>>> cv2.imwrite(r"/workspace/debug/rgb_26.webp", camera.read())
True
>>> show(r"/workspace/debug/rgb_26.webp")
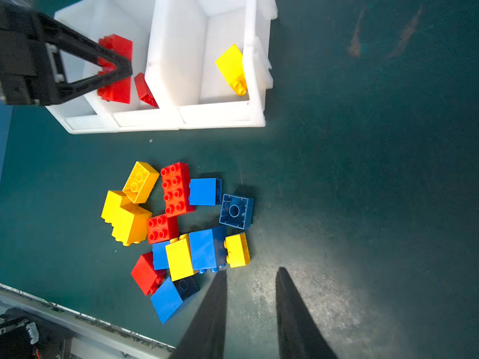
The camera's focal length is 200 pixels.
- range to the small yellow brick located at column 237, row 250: 9.2in
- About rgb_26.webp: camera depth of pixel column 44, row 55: 6.3in
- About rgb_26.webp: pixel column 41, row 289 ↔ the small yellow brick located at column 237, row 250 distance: 16.2in
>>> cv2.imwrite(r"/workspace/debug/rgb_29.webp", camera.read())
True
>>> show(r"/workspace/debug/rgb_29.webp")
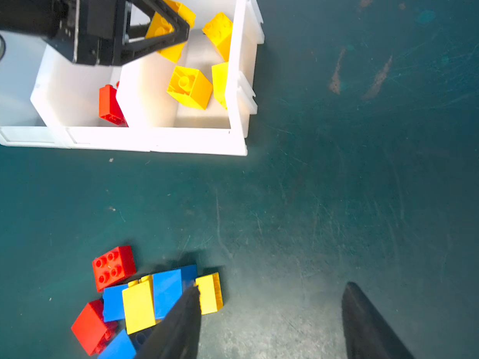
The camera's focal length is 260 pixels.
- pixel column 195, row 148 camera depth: 11.4in
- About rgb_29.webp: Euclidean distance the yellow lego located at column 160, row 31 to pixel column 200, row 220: 7.4in
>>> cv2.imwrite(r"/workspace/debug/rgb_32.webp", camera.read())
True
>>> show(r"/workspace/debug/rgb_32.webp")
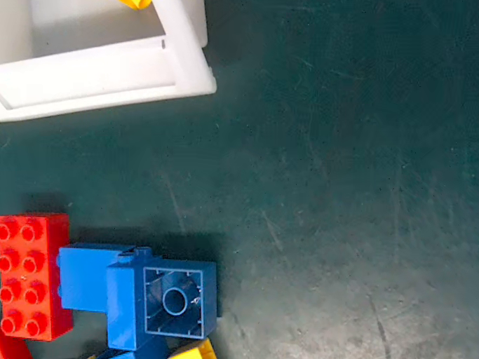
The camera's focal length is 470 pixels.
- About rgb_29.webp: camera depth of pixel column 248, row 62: 11.6in
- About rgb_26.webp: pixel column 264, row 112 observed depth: 9.9in
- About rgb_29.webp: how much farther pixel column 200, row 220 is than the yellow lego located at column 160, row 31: 3.1in
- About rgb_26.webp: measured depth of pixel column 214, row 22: 11.6in
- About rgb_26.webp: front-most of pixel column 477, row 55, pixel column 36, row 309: pixel column 477, row 55
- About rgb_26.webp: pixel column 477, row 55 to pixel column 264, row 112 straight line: 8.1in
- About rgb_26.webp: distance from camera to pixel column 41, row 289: 15.6in
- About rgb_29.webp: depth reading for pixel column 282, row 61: 12.1in
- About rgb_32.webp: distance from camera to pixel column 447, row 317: 8.4in
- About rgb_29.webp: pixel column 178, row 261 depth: 12.3in
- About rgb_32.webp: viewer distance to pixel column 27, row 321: 9.9in
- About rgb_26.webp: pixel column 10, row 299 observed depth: 16.6in
